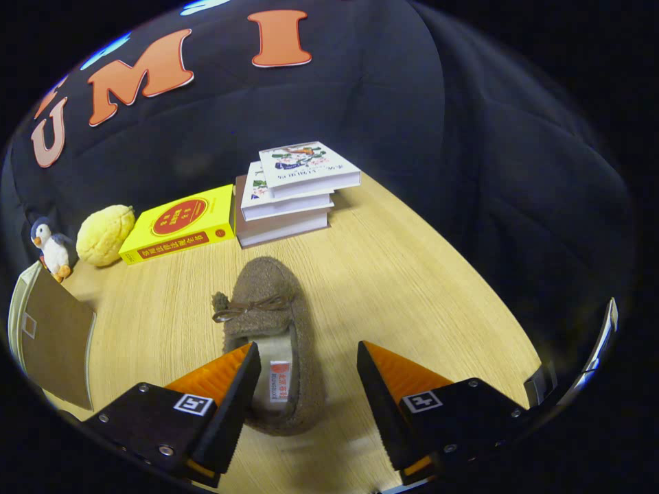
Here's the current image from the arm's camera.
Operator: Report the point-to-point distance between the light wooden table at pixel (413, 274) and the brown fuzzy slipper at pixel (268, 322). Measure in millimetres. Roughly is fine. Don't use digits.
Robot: two hundred sixteen millimetres
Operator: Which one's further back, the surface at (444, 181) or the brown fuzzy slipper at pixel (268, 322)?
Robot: the surface at (444, 181)
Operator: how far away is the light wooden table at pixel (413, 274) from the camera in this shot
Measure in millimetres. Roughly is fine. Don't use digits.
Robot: three hundred six millimetres
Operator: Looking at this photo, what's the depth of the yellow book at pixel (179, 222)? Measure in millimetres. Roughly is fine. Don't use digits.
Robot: three hundred seventy-six millimetres
